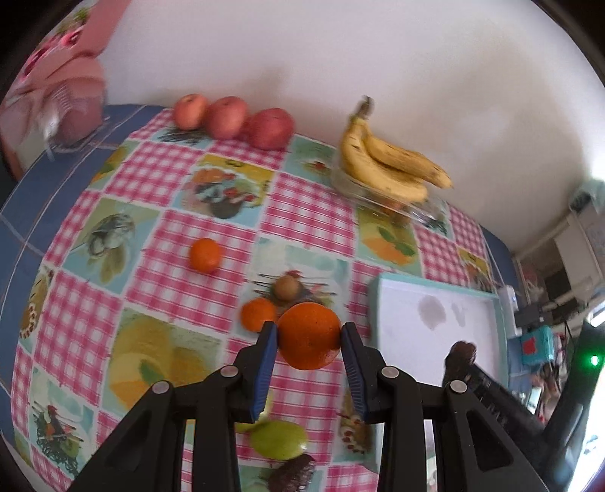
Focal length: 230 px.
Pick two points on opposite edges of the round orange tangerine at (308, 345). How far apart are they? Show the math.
Real size ≈ 3.9 cm
Edges: (308, 301), (308, 370)
Size in the image = 370 - 301 = 69 px
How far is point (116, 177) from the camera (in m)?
0.237
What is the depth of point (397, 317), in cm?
27.0
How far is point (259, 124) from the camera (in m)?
0.303
